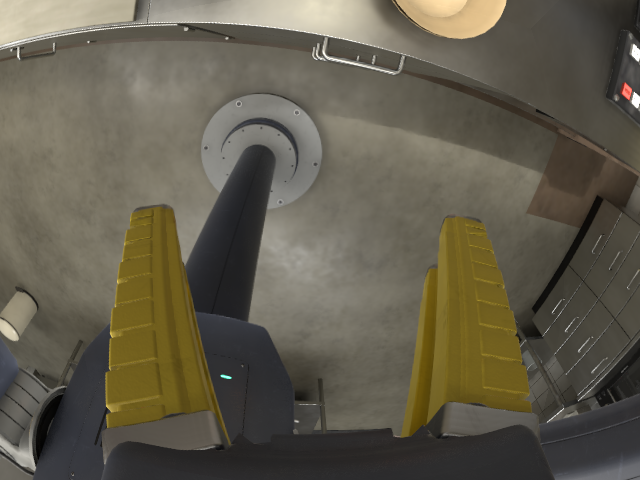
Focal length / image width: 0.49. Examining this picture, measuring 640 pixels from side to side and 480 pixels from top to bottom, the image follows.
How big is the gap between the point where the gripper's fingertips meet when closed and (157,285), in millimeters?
77

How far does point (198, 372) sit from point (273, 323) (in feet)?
6.488

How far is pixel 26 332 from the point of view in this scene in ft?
6.588

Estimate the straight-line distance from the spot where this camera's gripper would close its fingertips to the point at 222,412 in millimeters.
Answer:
254

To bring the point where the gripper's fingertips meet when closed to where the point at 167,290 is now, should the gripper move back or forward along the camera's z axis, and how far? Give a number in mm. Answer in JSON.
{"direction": "back", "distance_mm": 64}

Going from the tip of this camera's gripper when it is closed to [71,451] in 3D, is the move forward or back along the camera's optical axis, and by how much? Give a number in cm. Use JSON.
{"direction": "forward", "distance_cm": 5.2}

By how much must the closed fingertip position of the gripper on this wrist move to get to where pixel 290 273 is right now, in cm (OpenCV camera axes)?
(-16.0, 18.4, 158.8)

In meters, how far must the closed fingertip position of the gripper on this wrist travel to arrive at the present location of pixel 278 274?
1.614

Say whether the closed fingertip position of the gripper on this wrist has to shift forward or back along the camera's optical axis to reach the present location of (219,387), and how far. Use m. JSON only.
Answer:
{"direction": "forward", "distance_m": 0.169}

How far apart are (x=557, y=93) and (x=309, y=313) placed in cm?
174.1

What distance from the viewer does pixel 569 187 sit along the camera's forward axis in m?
1.522

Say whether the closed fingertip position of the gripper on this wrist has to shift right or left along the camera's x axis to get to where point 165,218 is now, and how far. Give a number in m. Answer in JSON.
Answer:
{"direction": "left", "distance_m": 0.059}

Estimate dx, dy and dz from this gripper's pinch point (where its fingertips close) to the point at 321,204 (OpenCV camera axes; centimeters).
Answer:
(1.2, -17.6, 136.6)

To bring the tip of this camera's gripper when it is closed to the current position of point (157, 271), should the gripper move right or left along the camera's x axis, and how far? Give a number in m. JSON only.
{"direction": "left", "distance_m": 0.046}

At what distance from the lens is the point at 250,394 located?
12.82 inches

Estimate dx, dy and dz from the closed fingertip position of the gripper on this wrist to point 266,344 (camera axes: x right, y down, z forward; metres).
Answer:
(-0.067, 0.137, 0.251)

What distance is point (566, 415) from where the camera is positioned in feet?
4.838

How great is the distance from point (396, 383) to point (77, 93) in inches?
120.24

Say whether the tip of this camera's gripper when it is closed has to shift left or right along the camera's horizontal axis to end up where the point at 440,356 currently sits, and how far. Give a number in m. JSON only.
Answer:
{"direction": "right", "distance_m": 0.038}

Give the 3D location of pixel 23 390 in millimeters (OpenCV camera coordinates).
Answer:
(-377, 191, 235)
